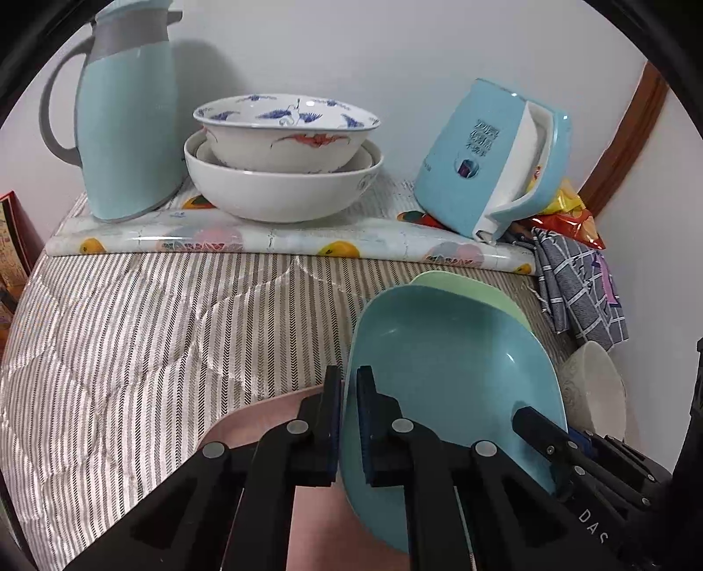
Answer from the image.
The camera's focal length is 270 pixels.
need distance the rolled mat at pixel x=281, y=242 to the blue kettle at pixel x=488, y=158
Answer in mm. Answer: Just about 233 millimeters.
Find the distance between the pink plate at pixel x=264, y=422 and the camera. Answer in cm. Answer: The pink plate at pixel x=264, y=422 sits about 13.4 centimeters away.
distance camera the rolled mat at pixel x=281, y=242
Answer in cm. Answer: 21.8 centimeters or so.
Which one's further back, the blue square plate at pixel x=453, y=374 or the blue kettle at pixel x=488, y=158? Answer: Probably the blue kettle.
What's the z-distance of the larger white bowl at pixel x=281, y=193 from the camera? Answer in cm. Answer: Estimated at 17.9 centimeters.
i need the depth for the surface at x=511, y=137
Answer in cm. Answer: I'd estimate 20.5 centimeters.
